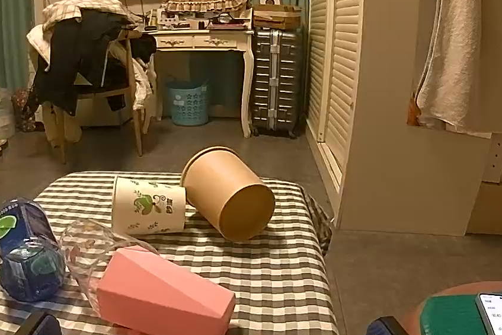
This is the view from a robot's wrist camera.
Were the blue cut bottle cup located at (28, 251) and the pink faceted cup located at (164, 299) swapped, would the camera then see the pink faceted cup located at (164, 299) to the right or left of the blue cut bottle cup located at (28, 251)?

left

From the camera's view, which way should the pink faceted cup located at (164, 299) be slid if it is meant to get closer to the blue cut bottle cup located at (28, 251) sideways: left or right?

left

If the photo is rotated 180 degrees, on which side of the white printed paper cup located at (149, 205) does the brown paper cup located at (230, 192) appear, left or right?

left

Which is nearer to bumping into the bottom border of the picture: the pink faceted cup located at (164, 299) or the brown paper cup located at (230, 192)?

the pink faceted cup

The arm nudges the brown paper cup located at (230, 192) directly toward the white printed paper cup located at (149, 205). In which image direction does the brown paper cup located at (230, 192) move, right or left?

left

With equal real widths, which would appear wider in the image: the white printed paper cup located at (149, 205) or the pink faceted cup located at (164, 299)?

the pink faceted cup

